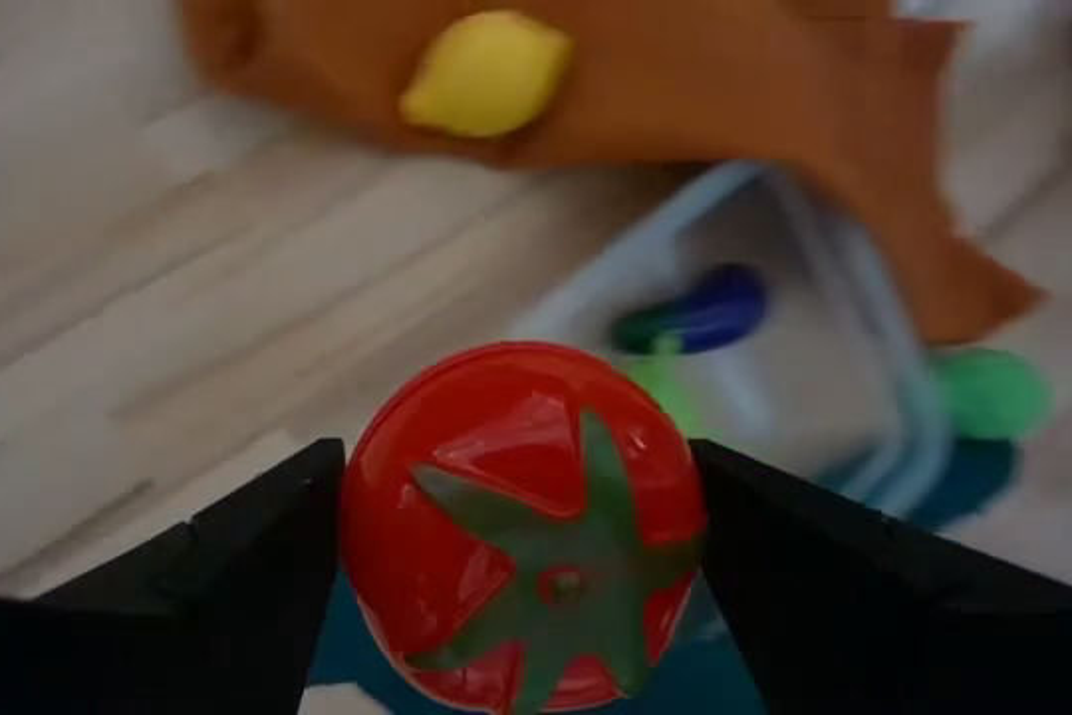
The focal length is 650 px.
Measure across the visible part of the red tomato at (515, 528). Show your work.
True size ≈ 5.1 cm
Edges: (340, 528), (705, 528)
Size in the image = 705 - 340 = 365 px
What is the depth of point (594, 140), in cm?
25.2
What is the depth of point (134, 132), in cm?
23.1
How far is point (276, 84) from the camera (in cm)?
21.2
